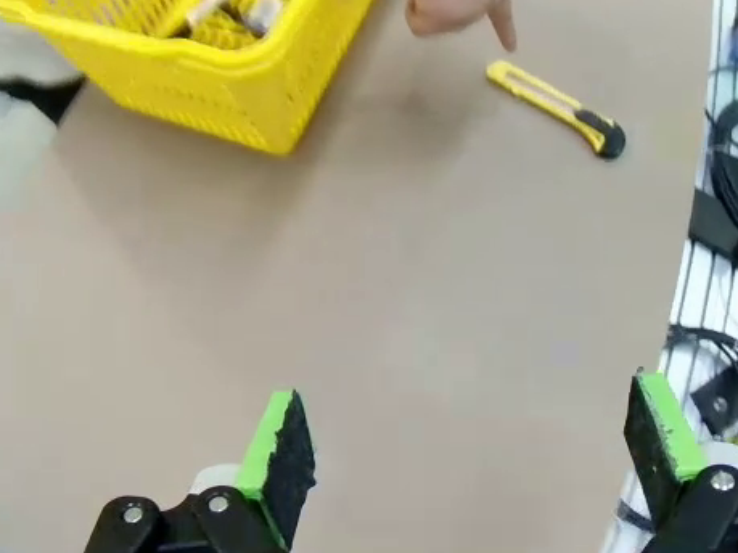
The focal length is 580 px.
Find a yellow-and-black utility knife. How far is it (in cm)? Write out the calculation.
Pixel: (602, 132)
Endpoints: (496, 62), (623, 149)
Size in the image = √((623 - 496)² + (149 - 62)²) = 154 px
Actual size ≈ 14.1 cm
Depth = focal length · actual size / size in the image = 580 · 14.1 / 154 = 53.1 cm
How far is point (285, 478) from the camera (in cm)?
11.2
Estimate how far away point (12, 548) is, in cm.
33.6
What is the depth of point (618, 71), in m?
0.546
